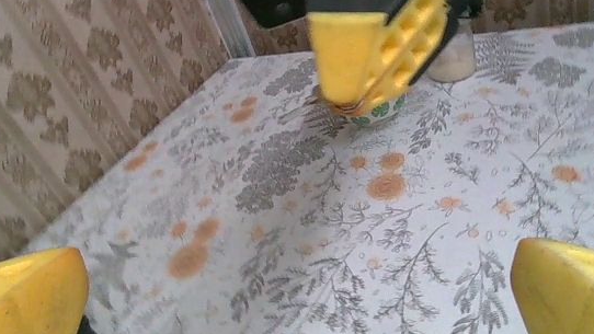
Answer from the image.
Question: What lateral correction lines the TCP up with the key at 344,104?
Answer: 2.0 centimetres to the right

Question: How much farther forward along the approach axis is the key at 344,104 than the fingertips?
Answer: 8.9 centimetres

